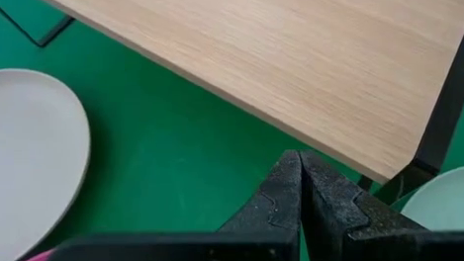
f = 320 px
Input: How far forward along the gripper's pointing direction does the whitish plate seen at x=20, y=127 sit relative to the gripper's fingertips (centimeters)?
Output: 19.4 cm.
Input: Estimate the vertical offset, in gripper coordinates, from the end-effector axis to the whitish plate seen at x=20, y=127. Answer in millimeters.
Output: Down: 70 mm.
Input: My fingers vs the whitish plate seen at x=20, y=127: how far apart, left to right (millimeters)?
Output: Left: 260 mm.
